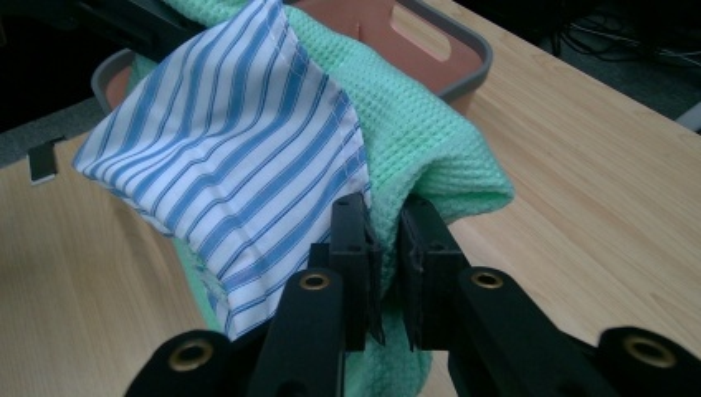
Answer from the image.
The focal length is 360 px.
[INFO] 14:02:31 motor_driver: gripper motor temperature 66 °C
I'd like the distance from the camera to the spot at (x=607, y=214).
I'd estimate 11.6in.
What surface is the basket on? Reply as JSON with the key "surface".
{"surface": "light wooden table"}
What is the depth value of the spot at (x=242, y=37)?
Depth: 4.0in.
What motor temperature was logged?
66 °C
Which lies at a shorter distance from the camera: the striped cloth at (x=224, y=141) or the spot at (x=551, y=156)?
The striped cloth at (x=224, y=141) is closer.
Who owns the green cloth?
I can't tell from the photo who owns it.
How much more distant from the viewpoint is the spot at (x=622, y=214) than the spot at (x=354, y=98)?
7.6in, approximately.
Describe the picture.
A black gripper holds a green textured cloth, with a blue and white striped cloth beside it and a pinkish basket with a grey rim behind, above a wooden surface.
